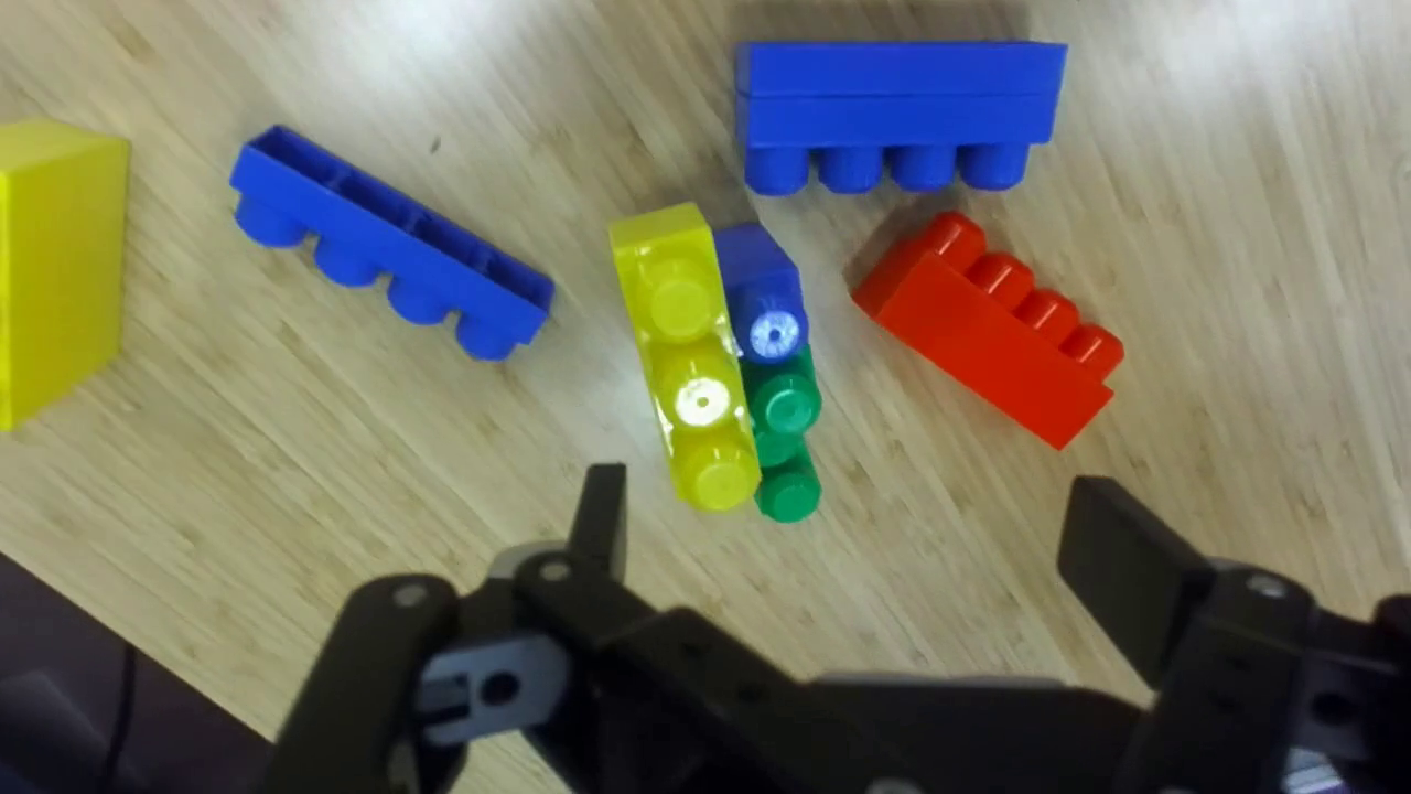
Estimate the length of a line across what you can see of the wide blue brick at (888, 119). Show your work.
True size ≈ 12.8 cm
Opposite edges: (736, 119), (1054, 119)
Apparent size = 1054 - 736 = 318 px
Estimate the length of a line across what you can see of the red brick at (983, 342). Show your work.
True size ≈ 5.4 cm
Opposite edges: (955, 378), (1033, 281)
Apparent size = √((1033 - 955)² + (378 - 281)²) = 124 px
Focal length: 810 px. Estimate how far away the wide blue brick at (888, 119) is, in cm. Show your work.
Distance from the camera = focal length · true size / apparent size = 810 · 12.8 / 318 = 32.6 cm
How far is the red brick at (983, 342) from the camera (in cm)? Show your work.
Distance from the camera = focal length · true size / apparent size = 810 · 5.4 / 124 = 35.3 cm
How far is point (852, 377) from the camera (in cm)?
39.9
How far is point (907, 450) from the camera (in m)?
0.423
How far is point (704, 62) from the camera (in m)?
0.329
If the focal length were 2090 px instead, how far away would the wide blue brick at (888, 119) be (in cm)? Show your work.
Distance from the camera = focal length · true size / apparent size = 2090 · 12.8 / 318 = 84.1 cm
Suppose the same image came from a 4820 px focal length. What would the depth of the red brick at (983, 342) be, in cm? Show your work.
Distance from the camera = focal length · true size / apparent size = 4820 · 5.4 / 124 = 209.9 cm
